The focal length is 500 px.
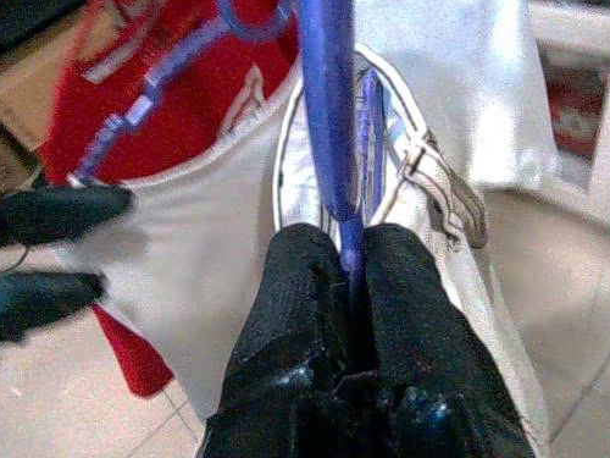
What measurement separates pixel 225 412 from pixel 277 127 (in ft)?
0.852

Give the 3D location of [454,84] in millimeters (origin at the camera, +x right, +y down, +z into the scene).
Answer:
(111, -107, 357)

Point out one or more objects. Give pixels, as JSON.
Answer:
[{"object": "hanger", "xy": [325, 70]}]

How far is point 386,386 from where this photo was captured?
0.062m

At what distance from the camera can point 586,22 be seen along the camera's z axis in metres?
0.696

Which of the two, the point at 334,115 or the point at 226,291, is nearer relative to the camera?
the point at 334,115

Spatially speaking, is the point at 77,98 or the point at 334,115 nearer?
the point at 334,115

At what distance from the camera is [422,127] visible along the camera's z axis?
172 millimetres

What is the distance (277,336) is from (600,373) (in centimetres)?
92.2

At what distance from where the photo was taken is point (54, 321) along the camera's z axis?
18.1 centimetres

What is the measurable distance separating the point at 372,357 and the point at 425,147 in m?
0.111

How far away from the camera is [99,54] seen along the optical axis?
1.201 ft

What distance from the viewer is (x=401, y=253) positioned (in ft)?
0.268

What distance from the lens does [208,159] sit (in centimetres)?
29.6

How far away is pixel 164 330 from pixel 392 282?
1.009 feet

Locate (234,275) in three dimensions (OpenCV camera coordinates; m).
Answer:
(-0.051, 0.033, 0.362)

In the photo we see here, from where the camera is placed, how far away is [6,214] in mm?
213

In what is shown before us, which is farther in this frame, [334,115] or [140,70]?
[140,70]
